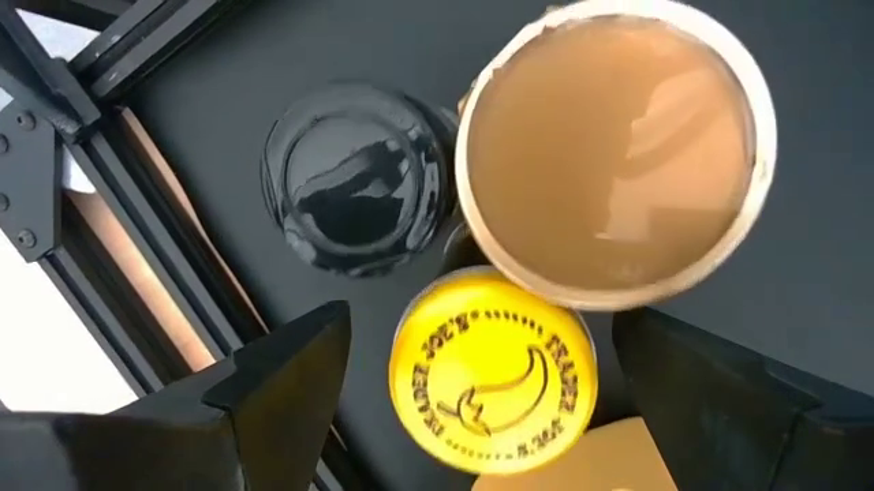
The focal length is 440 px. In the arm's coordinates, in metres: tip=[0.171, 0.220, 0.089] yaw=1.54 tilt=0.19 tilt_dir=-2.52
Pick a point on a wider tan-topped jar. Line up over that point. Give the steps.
Wider tan-topped jar: pixel (612, 147)
Going straight down, the gripper lands at: (481, 327)
Gap right in the picture ~ 0.024 m
Gap up in the picture ~ 0.043 m
Picture right, in the arm's axes = (cos(yaw), sin(yaw)) = (cos(1.54), sin(1.54)) = (0.031, 1.000)
Picture up, in the arm's axes = (-sin(yaw), cos(yaw)) = (-1.000, 0.031)
Move = gap right * picture right + gap up * picture up = 0.024 * (0.031, 1.000) + 0.043 * (-1.000, 0.031) = (-0.042, 0.025) m
New position = tip + move = (0.171, 0.220) + (-0.042, 0.025) = (0.129, 0.245) m
Distance to move = sqrt((-0.042)**2 + 0.025**2) = 0.049 m
Already lined up (within 0.02 m)? 0.049 >= 0.02, so no
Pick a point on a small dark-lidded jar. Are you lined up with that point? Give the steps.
Small dark-lidded jar: pixel (358, 175)
Going straight down, the gripper lands at: (481, 327)
Gap right in the picture ~ -0.027 m
Gap up in the picture ~ 0.037 m
Picture right, in the arm's axes = (cos(yaw), sin(yaw)) = (cos(1.54), sin(1.54)) = (0.031, 1.000)
Picture up, in the arm's axes = (-sin(yaw), cos(yaw)) = (-1.000, 0.031)
Move = gap right * picture right + gap up * picture up = -0.027 * (0.031, 1.000) + 0.037 * (-1.000, 0.031) = (-0.038, -0.026) m
New position = tip + move = (0.171, 0.220) + (-0.038, -0.026) = (0.133, 0.194) m
Distance to move = sqrt((-0.038)**2 + (-0.026)**2) = 0.046 m
Lined up (within 0.02 m)? 0.046 >= 0.02, so no
